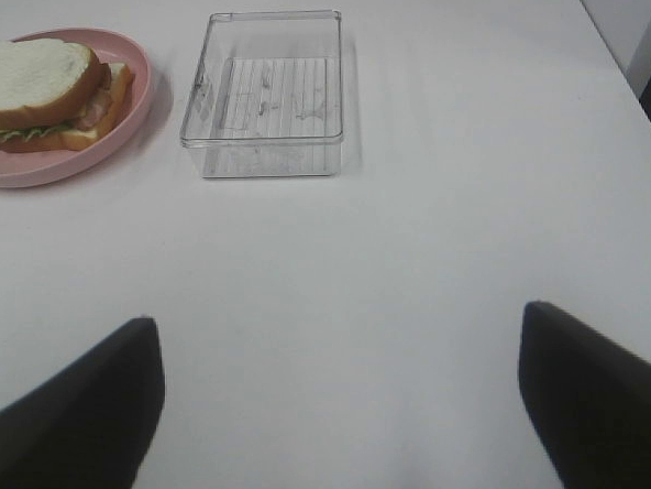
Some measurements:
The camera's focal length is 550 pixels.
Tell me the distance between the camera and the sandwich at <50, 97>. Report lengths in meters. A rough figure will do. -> 0.47
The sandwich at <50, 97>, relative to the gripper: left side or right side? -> left
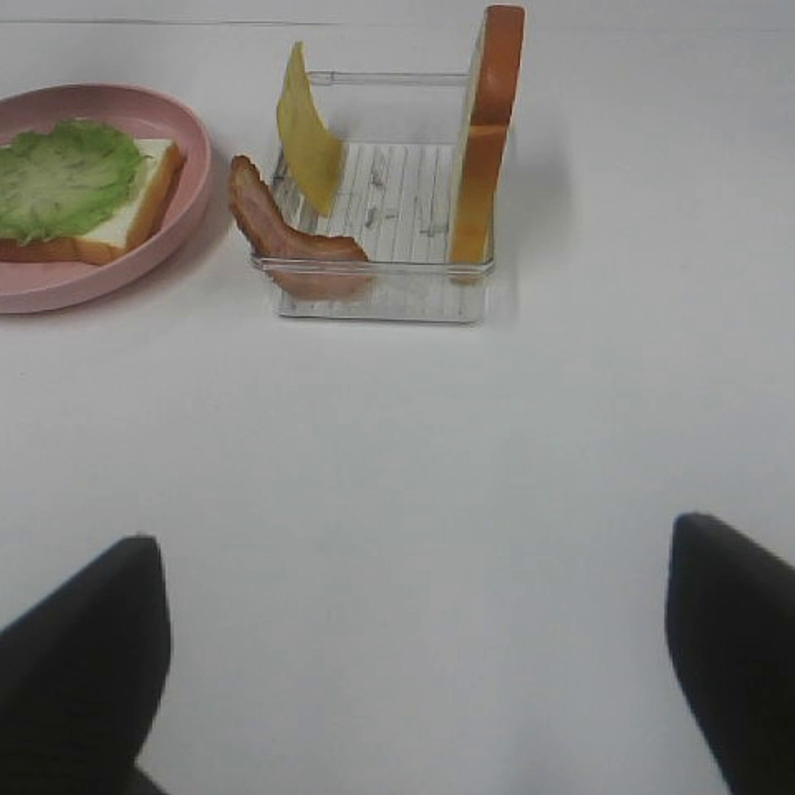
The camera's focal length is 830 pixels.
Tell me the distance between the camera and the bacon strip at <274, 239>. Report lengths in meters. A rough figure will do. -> 0.45
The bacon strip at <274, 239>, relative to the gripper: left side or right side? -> left
